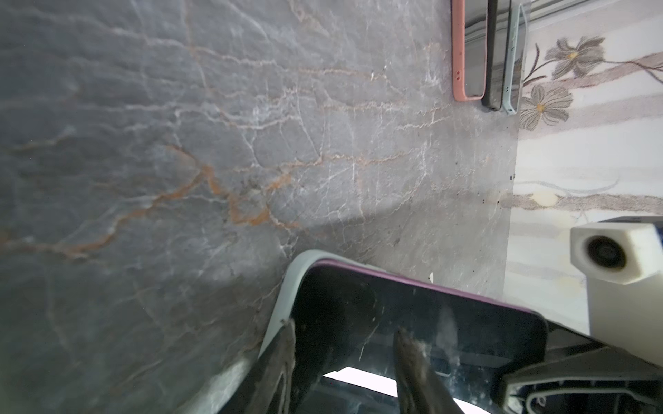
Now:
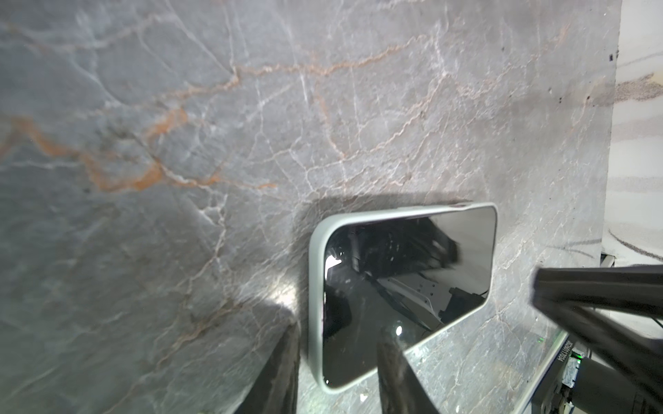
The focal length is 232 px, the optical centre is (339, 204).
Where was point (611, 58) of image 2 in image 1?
[511, 178]
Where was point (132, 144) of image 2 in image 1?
[258, 193]
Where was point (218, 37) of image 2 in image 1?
[317, 132]
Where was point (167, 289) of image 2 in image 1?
[247, 303]
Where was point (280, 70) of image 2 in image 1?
[343, 158]
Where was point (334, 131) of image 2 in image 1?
[363, 202]
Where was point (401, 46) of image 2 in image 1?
[406, 153]
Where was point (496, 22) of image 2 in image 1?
[454, 146]
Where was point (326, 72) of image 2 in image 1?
[366, 163]
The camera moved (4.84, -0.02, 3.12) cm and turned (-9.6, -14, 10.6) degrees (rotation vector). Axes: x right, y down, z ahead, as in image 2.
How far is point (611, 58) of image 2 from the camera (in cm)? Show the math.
Match in image 1: (511, 178)
Lens distortion: small, but non-square pixels can throw off triangulation
Depth ≈ 34.0 cm
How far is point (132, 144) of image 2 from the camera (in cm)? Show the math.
Match in image 1: (258, 193)
Lens distortion: small
Without the rotation = (258, 193) rotated by (9.6, 14, -10.6) degrees = (313, 165)
Parallax in x = 313 − 132 = 181 px
Pixels from centre = 313 − 339 = -26 px
Depth = (focal length × move right − pixels from centre × move ahead) ÷ parallax = (232 × 4.84 − (-26) × 3.12) ÷ 181 = (1122.88 − (-81.12)) ÷ 181 = 1204 ÷ 181 = 6.7 cm
